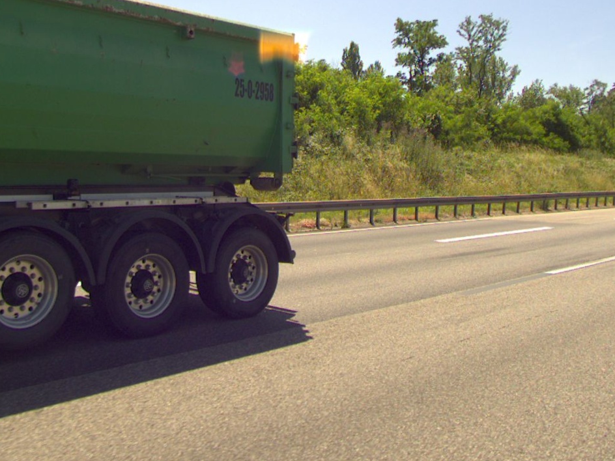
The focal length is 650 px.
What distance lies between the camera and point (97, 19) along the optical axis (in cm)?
559

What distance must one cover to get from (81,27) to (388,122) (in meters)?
25.6

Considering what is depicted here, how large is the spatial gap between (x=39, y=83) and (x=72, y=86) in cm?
31

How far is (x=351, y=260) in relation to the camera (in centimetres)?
1177

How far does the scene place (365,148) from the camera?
27.7 metres

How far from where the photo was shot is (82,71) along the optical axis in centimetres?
547

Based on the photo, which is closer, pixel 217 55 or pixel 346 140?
pixel 217 55

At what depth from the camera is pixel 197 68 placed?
6423 mm

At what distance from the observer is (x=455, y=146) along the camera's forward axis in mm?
35690

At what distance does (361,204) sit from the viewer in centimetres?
2085

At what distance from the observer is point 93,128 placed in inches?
226

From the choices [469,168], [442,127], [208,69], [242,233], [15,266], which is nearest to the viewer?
[15,266]

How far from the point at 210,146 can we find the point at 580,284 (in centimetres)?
569

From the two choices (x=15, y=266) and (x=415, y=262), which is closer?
(x=15, y=266)

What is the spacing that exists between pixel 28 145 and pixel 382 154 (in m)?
23.3

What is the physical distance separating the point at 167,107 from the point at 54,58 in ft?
4.13

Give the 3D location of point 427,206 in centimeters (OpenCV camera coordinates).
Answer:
(459, -95, 2587)

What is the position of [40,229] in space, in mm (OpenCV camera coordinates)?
(-2370, 0, 5544)

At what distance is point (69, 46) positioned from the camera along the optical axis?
17.6ft

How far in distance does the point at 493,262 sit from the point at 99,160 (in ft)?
25.3

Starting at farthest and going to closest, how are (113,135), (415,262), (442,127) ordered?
(442,127)
(415,262)
(113,135)

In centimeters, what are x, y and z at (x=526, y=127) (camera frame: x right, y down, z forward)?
(1762, -812, 5435)

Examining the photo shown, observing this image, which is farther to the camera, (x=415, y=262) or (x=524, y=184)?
(x=524, y=184)
